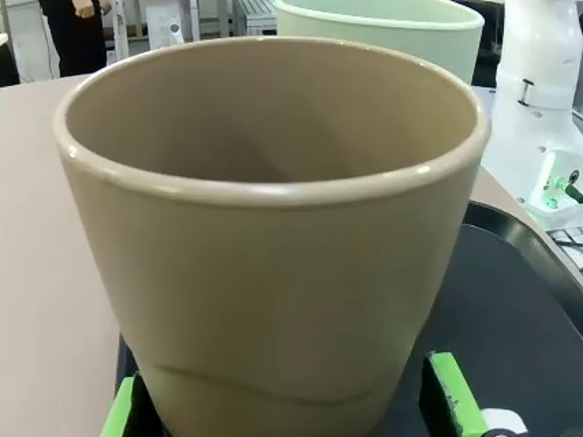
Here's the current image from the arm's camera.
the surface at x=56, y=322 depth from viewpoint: 25.1 cm.
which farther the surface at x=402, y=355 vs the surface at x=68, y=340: The surface at x=68, y=340.
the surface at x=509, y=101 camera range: 58.5 cm.
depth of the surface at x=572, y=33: 51.9 cm.
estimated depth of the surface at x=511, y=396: 21.7 cm.
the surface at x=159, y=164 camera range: 12.2 cm.
